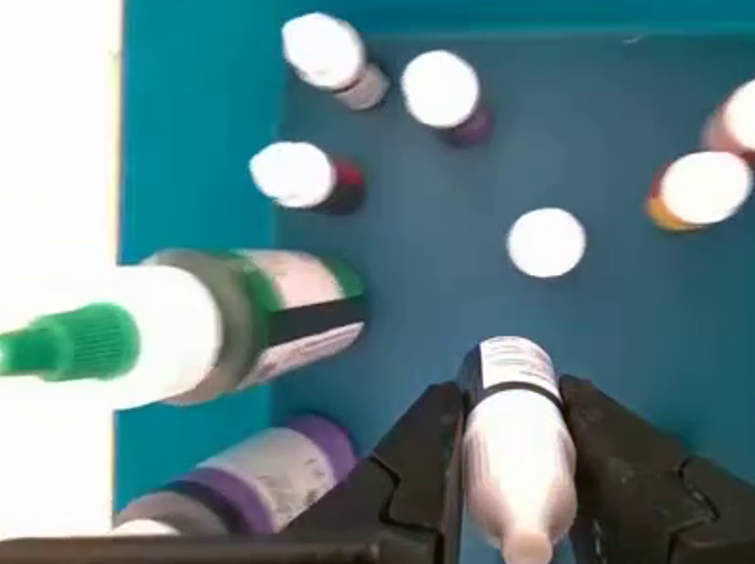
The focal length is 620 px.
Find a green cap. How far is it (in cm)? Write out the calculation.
Location: (78, 342)
Edge pixels: (60, 313), (63, 380)
Span in the image = sqrt((63 - 60)**2 + (380 - 313)**2) = 67 px
Real span ~ 1.1 cm
Distance = focal length * real span / span in the image = 620 * 1.1 / 67 = 10.2 cm
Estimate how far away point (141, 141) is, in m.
0.150
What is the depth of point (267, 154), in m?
0.165
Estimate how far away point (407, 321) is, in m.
0.203
